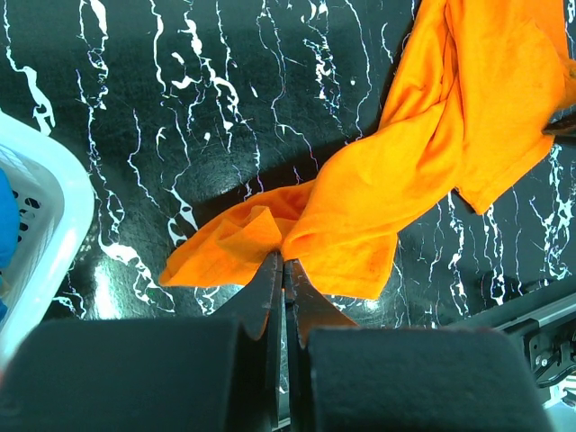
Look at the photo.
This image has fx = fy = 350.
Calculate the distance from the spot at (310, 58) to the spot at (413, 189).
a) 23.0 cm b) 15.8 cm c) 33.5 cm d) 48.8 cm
b
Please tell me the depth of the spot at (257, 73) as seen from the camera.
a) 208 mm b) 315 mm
b
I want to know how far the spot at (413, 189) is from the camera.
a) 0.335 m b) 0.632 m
a
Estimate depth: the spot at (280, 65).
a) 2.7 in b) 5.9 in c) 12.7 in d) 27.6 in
c
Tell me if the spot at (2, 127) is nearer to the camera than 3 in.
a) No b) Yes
a
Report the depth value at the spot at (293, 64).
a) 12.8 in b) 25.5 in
a
